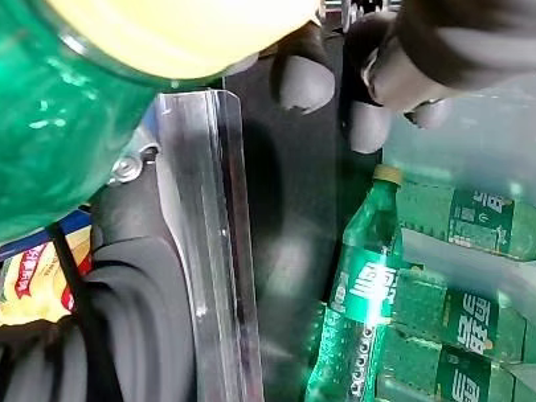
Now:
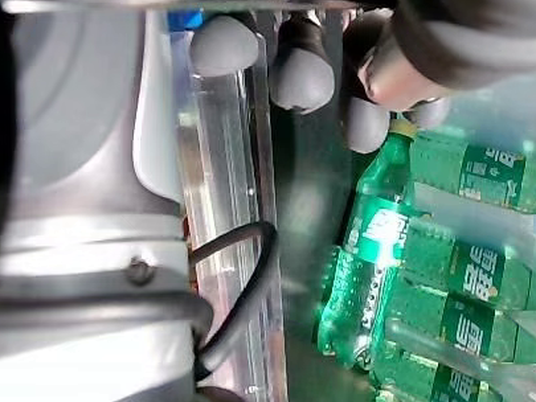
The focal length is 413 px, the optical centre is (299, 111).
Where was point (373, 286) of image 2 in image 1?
[362, 348]
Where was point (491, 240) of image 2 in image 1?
[484, 286]
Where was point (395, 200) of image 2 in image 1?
[383, 252]
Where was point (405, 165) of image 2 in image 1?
[392, 212]
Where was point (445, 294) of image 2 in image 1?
[439, 346]
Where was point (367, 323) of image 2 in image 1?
[356, 390]
